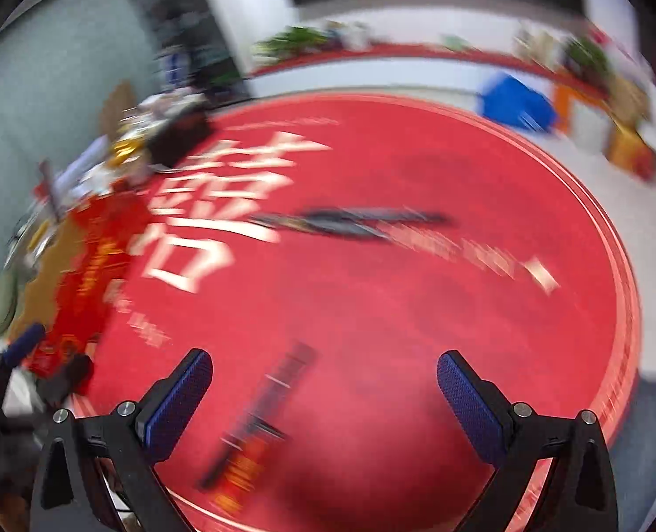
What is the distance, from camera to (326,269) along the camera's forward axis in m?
0.220

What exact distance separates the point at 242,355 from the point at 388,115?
376 mm

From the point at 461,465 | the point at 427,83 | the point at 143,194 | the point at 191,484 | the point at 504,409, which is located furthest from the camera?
the point at 427,83

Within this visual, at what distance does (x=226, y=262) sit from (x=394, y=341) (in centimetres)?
17.4

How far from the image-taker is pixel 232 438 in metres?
0.154

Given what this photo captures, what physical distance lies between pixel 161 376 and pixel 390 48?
1851 millimetres

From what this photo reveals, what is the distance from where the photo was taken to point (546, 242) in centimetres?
18.1

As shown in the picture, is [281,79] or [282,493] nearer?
[282,493]

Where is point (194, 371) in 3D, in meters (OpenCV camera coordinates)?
(-0.052, 0.041, 0.091)

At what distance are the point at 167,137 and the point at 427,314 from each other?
52.7 cm

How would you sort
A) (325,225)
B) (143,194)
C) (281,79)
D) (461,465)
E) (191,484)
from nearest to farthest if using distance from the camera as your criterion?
1. (461,465)
2. (191,484)
3. (325,225)
4. (143,194)
5. (281,79)

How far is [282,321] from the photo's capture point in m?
0.201

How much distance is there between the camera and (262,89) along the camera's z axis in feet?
5.617

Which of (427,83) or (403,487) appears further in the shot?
(427,83)

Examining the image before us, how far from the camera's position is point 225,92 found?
1876mm

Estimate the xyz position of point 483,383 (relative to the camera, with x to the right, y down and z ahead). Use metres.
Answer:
(0.055, 0.041, 0.078)

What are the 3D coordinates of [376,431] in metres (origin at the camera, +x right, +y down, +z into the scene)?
(0.030, 0.099, 0.140)

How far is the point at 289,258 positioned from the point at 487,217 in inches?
7.18

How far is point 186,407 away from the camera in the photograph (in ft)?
0.264

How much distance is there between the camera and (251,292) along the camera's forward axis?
0.736 ft

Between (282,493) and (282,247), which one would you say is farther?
(282,247)

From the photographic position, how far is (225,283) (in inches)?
9.39

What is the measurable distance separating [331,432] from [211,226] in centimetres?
25.7
